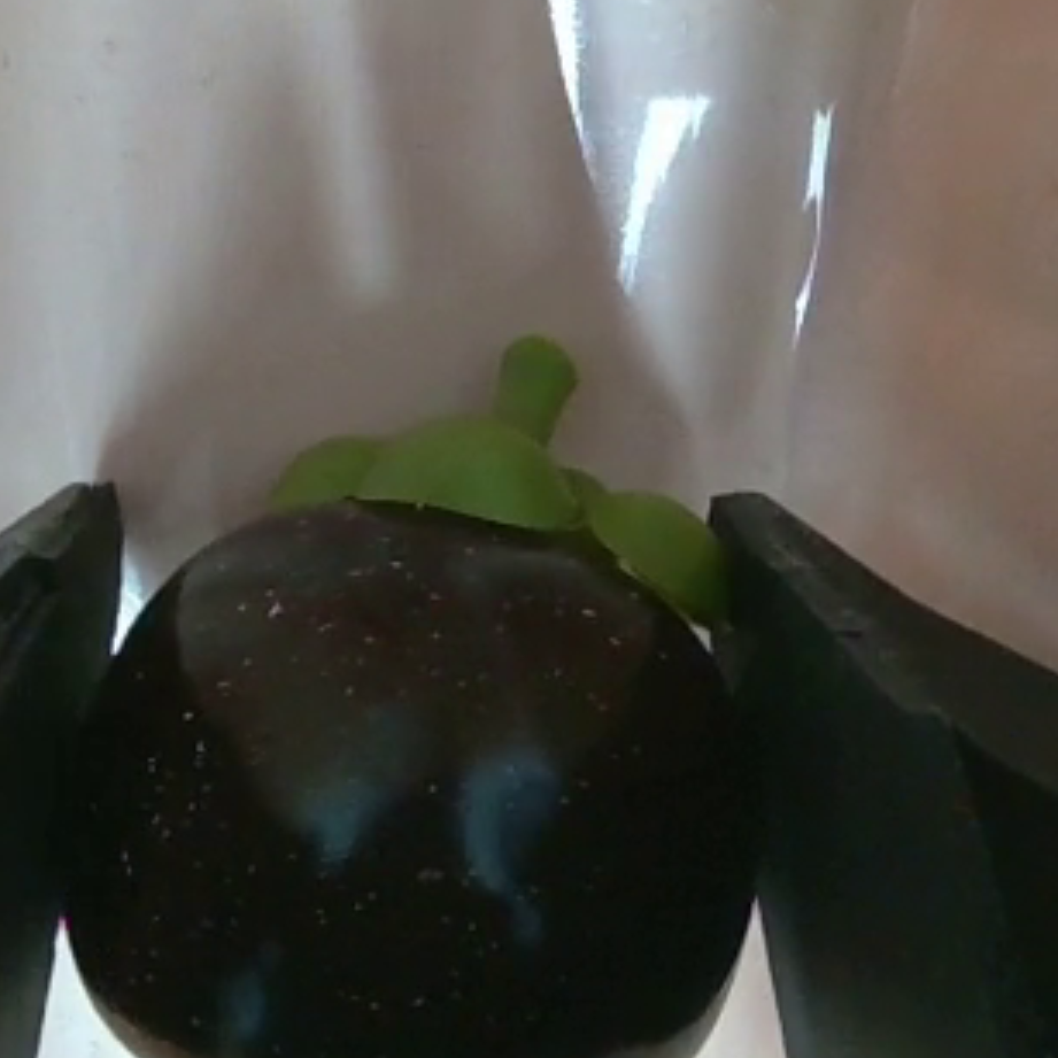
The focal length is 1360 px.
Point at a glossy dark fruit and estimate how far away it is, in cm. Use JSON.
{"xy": [415, 849], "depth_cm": 10.3}
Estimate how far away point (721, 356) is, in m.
0.157
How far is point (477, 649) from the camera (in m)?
0.112
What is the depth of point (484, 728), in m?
0.108
